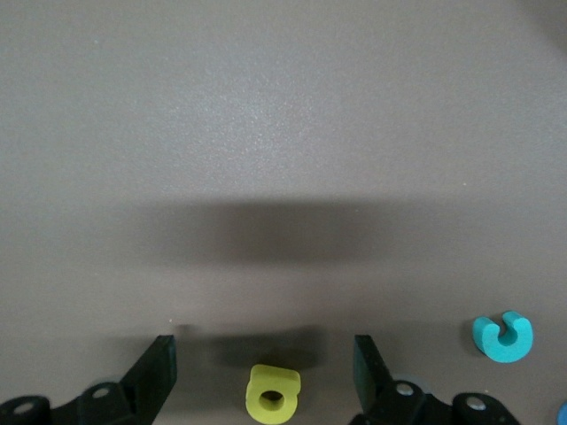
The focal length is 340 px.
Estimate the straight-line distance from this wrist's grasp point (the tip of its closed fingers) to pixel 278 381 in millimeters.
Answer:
17

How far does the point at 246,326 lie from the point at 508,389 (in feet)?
0.444

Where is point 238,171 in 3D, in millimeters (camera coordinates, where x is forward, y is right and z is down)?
(156, -22, -20)

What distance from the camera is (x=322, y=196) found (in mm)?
158

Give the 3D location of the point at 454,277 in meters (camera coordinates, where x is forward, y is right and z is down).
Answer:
(0.164, 0.080, 0.029)

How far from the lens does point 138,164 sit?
15.5 cm

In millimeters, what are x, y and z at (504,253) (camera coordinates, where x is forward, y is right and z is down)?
(163, 105, 18)

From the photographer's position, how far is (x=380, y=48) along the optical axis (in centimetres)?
15.2

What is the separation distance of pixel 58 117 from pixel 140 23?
55 mm

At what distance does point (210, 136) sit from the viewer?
6.08 inches

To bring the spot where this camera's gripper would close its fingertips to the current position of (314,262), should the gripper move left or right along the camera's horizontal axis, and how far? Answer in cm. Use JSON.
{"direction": "right", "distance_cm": 2.3}

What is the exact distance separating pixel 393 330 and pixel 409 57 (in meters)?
0.128

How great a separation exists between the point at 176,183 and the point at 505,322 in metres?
0.170

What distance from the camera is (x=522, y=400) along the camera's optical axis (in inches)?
6.76

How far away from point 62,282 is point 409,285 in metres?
0.164

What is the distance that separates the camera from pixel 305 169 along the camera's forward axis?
0.515 feet

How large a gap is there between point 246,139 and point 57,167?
8.7 centimetres

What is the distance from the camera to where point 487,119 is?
15.6 cm

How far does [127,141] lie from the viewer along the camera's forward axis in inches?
6.05

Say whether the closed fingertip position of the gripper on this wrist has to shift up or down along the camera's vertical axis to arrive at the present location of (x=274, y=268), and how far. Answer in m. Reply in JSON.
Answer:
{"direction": "up", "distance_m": 0.038}

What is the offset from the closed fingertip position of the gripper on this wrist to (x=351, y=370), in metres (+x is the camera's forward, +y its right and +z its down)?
(0.004, 0.042, 0.014)

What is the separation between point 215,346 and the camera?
165mm
